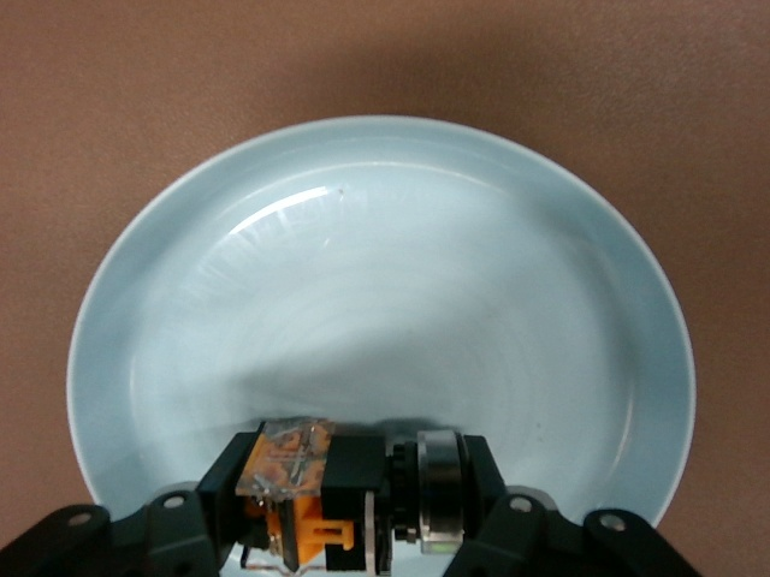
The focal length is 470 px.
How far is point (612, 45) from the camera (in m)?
0.13
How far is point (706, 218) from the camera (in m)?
0.14
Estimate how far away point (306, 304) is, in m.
0.14
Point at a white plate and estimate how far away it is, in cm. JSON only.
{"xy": [404, 275], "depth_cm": 13.9}
